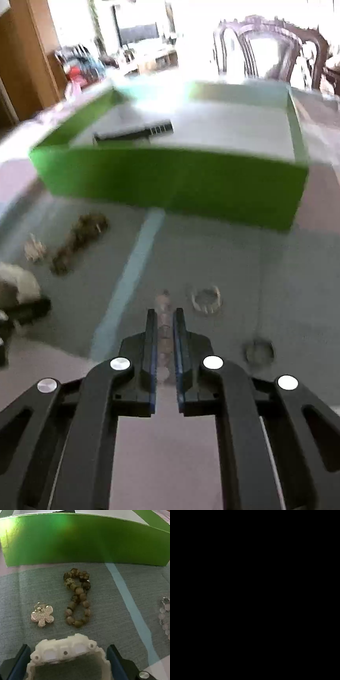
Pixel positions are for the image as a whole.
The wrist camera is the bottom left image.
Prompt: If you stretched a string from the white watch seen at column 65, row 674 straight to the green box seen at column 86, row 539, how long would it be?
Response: The estimated distance from the green box seen at column 86, row 539 to the white watch seen at column 65, row 674 is 5.9 in.

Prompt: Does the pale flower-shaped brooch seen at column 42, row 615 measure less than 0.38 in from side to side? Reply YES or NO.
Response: NO

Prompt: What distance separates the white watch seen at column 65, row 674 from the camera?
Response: From the viewpoint of this photo, the white watch seen at column 65, row 674 is 4.6 in away.

